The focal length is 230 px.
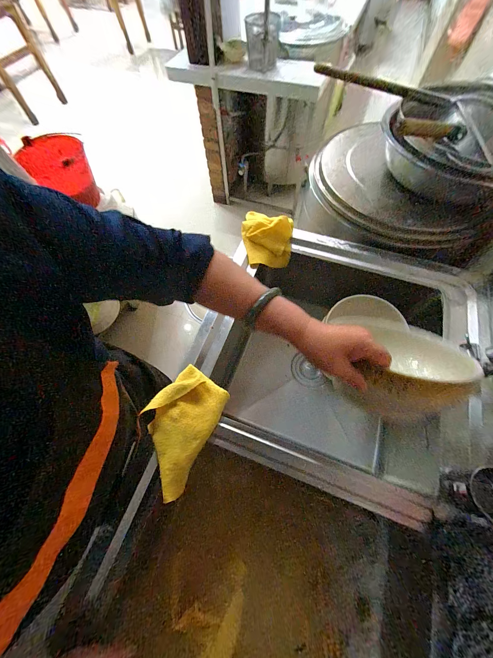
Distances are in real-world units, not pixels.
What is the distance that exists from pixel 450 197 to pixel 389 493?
25.91 inches

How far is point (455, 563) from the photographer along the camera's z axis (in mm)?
358

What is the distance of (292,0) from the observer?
5.052ft

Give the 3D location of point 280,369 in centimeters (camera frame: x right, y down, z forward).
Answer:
(10.4, 12.4, 70.3)

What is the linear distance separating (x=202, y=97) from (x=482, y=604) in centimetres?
206.7

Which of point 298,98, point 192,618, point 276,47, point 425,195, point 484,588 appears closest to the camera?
point 484,588

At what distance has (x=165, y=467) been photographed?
16.00 inches

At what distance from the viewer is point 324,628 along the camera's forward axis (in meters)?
0.452

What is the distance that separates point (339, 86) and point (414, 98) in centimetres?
167.2

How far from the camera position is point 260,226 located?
609 mm

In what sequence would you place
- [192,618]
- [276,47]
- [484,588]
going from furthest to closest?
1. [276,47]
2. [192,618]
3. [484,588]

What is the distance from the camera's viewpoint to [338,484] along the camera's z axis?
0.406 m

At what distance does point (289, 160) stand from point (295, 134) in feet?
0.592

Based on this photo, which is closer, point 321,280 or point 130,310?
point 321,280

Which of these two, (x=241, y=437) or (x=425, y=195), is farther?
(x=425, y=195)

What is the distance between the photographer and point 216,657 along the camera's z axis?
43.7 centimetres

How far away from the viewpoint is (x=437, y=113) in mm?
571

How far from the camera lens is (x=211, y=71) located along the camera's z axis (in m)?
1.184

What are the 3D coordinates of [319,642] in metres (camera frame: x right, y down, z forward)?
(0.140, 0.602, 0.445)

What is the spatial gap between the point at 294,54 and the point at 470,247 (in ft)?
5.100

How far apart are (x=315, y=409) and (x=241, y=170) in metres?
1.773

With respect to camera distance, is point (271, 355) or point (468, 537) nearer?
point (468, 537)

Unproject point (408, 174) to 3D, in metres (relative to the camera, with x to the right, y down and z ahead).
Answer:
(0.410, -0.391, 0.586)
